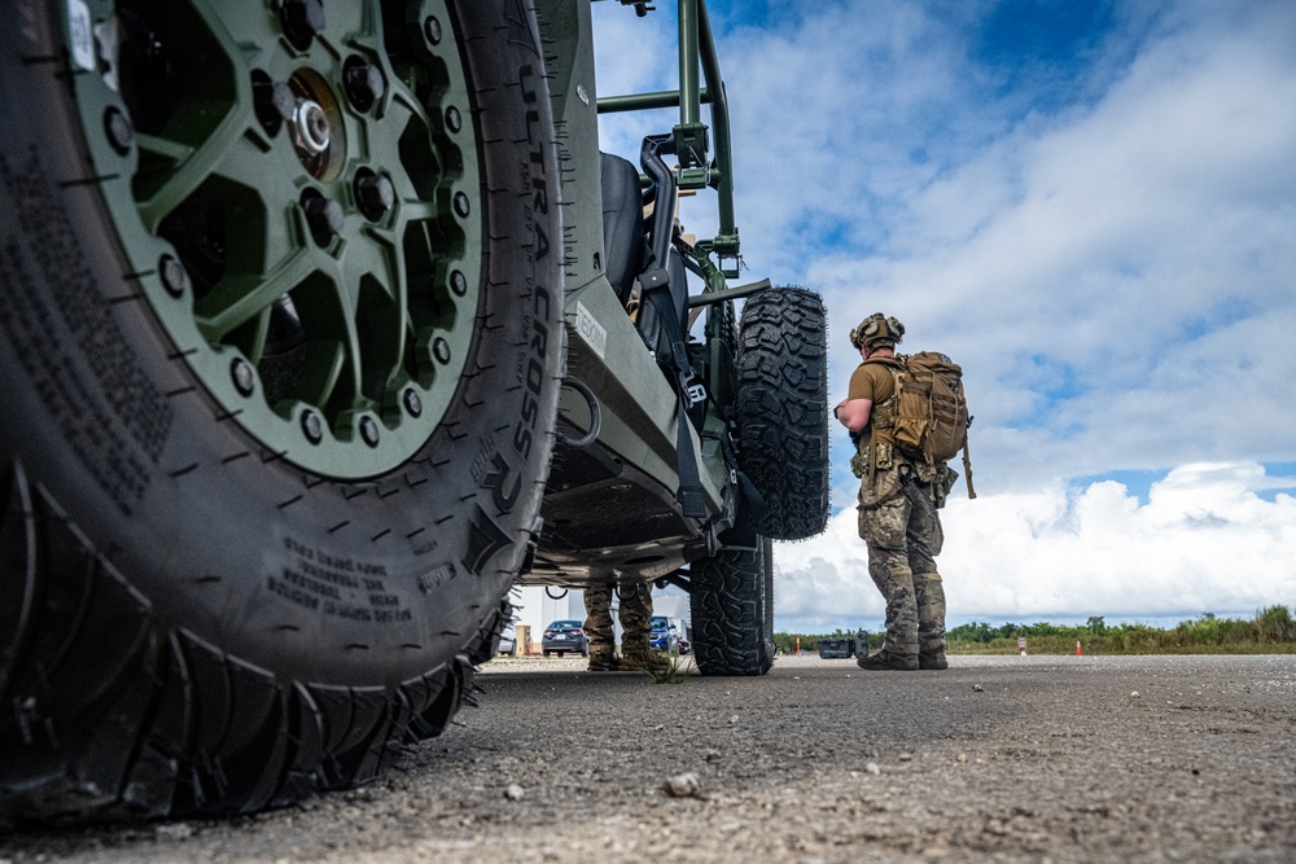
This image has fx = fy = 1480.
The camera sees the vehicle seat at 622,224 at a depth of 4.596 m.
